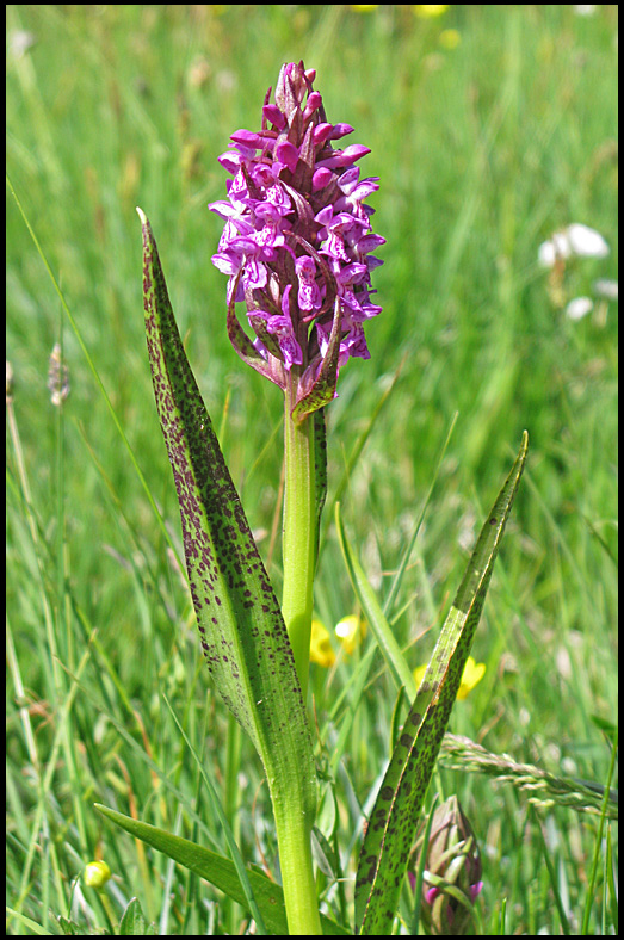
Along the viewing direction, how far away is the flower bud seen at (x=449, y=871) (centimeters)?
25.5
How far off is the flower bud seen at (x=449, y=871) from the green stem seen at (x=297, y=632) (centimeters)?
7.4
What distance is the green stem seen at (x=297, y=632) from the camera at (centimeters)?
22.8
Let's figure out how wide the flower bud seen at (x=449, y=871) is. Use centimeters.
1.6
